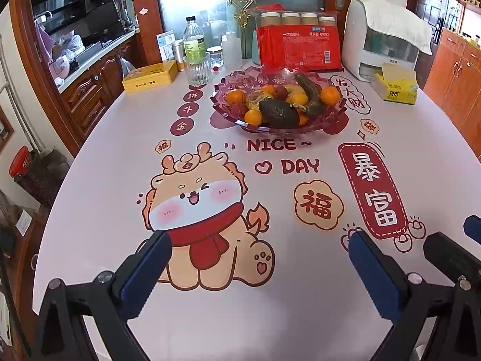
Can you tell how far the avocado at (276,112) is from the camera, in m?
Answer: 0.363m, roughly.
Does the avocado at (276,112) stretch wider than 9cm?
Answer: No.
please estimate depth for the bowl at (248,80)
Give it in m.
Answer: The depth is 0.482m.
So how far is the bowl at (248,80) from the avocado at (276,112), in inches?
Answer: That's roughly 7.0in.
